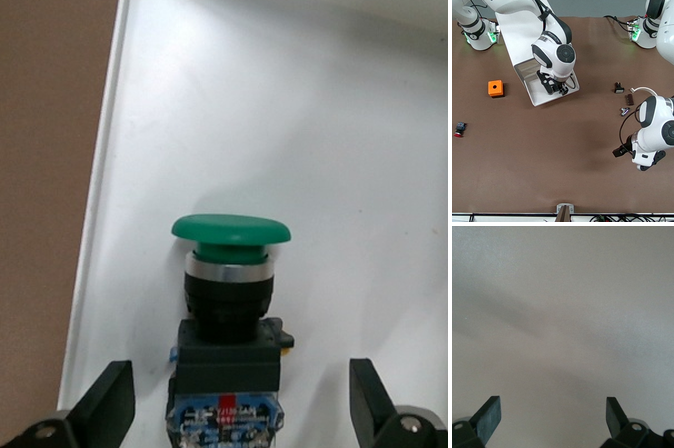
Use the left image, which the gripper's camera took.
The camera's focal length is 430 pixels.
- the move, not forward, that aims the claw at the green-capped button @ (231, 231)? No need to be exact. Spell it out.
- zero centimetres to the left, six centimetres up
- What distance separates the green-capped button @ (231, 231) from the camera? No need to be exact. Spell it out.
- thirteen centimetres
